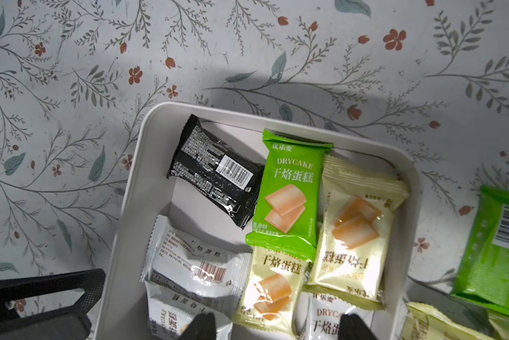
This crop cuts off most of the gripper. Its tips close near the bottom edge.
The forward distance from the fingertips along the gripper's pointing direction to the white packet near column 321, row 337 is five centimetres.
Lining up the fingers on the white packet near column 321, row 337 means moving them three centimetres to the right and nine centimetres down.
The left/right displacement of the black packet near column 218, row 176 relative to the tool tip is five centimetres to the left.
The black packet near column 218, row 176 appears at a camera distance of twenty-one centimetres.
